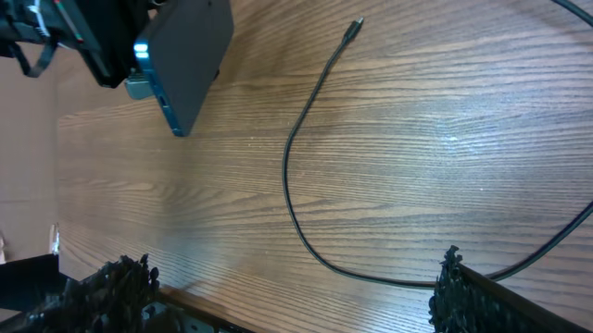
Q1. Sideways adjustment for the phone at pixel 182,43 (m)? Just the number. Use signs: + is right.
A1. -0.078

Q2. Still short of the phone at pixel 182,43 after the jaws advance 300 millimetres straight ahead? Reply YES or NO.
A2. NO

